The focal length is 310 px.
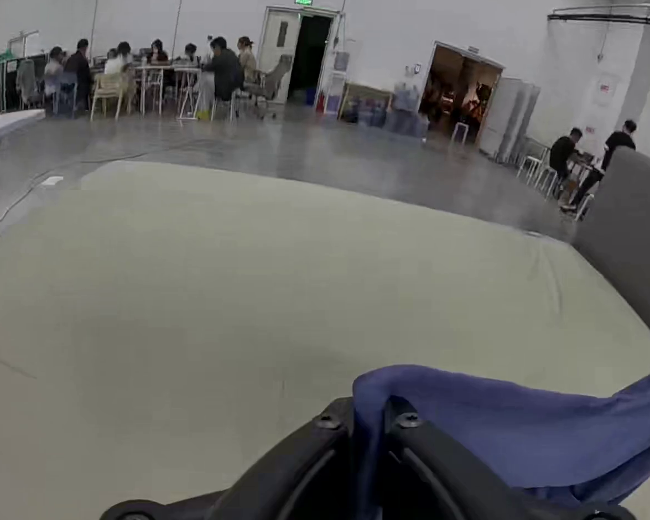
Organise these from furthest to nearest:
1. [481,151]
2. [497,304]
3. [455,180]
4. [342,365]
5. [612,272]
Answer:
[481,151] → [455,180] → [612,272] → [497,304] → [342,365]

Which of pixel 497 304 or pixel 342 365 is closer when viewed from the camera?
pixel 342 365

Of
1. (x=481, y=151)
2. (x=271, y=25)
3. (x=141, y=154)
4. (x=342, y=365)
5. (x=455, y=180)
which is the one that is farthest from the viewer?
(x=481, y=151)

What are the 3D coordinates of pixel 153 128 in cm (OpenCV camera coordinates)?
(-224.6, -167.0, 349.1)

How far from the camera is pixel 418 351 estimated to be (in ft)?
1.670

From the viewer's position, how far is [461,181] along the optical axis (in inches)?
145.84

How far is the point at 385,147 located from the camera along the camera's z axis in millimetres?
4446

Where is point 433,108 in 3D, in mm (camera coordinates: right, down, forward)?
(2499, -3634, 6611)

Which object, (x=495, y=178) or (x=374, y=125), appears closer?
(x=495, y=178)

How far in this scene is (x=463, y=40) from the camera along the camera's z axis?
510.7cm

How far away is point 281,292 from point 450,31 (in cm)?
703.9

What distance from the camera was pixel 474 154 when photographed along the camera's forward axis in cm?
566.5

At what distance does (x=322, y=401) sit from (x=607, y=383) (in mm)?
608

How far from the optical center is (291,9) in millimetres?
5016

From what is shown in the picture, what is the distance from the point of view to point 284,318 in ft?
1.745

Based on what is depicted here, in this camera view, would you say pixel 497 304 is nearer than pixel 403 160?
Yes

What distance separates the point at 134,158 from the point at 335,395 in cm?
295.8

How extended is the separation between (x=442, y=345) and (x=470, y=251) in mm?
426

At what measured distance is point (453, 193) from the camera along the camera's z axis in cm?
320.0

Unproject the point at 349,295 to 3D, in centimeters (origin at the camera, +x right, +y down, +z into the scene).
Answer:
(4.8, 6.9, 60.8)

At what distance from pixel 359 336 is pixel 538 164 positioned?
20.048 feet

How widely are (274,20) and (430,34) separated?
3.188 meters

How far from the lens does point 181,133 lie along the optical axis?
334.6cm
